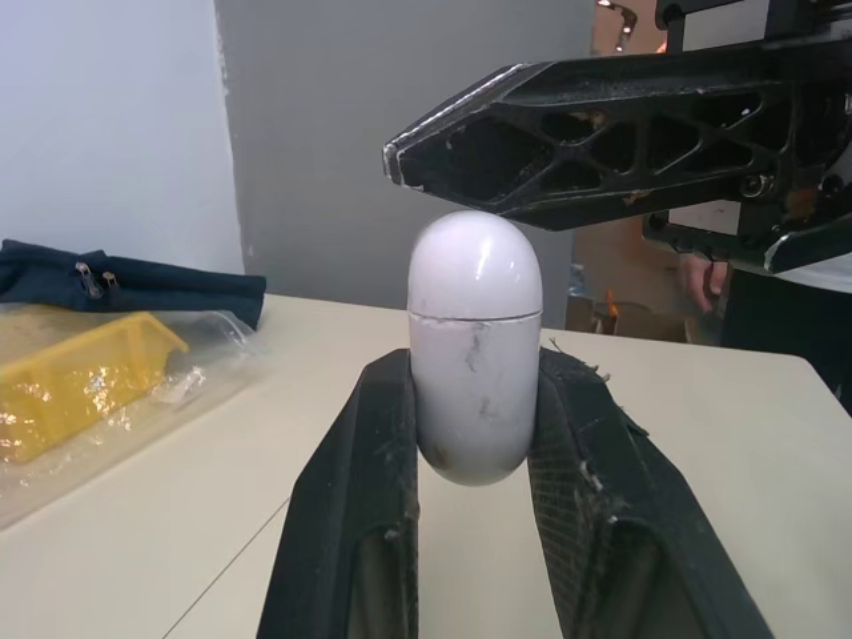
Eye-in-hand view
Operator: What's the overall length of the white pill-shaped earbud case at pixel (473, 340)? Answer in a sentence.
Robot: In the real world, the longest dimension of the white pill-shaped earbud case at pixel (473, 340) is about 43 mm.
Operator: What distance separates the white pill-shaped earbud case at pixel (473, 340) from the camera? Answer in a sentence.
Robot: Measured from the camera, the white pill-shaped earbud case at pixel (473, 340) is 76 mm away.
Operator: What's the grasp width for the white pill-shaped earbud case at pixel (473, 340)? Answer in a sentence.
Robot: The white pill-shaped earbud case at pixel (473, 340) has a width of 20 mm.
